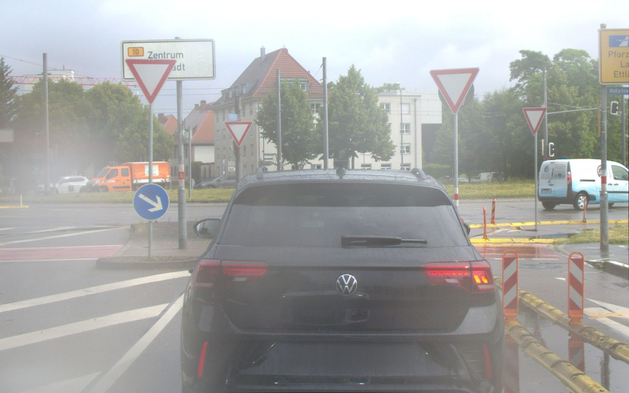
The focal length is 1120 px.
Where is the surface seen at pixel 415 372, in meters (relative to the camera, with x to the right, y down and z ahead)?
(0.51, 0.89, 5.60)

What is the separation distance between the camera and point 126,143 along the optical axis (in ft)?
59.1

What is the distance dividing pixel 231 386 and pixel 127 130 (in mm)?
16887

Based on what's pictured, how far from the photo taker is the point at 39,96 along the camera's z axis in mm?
21853

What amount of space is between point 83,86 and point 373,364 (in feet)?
56.4

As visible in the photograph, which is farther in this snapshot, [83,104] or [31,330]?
[83,104]

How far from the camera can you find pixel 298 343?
18.6ft

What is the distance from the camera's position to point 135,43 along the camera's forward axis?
22.2 m

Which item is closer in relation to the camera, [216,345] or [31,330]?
[216,345]

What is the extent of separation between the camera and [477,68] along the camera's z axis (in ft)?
59.4

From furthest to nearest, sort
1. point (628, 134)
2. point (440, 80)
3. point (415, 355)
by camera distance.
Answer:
point (440, 80) > point (628, 134) > point (415, 355)

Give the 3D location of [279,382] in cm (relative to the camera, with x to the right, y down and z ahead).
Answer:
(-16, 95, 565)

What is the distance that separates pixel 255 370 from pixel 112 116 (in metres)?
17.0

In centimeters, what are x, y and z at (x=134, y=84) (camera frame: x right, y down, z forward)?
(-284, -171, 1793)

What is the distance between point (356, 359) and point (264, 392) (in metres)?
0.51

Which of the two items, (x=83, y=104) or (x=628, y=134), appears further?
(x=83, y=104)

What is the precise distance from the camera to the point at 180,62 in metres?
22.2

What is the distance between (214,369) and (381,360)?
0.84 m

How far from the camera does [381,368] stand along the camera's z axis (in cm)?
559

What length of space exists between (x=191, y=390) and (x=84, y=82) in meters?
17.0

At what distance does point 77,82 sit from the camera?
21.8 m

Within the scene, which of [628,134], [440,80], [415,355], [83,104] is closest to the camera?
[415,355]

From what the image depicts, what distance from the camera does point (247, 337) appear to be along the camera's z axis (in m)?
5.67
